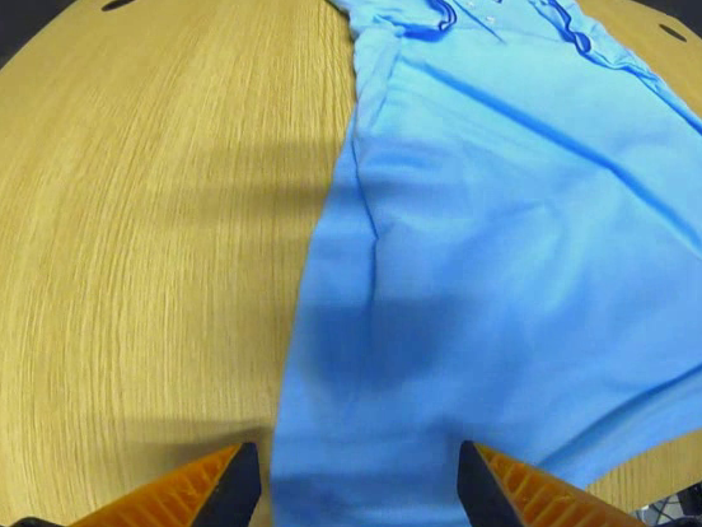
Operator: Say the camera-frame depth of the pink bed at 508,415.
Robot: not in this picture
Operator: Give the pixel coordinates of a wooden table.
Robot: 93,251
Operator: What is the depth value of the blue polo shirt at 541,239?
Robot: 0.194 metres
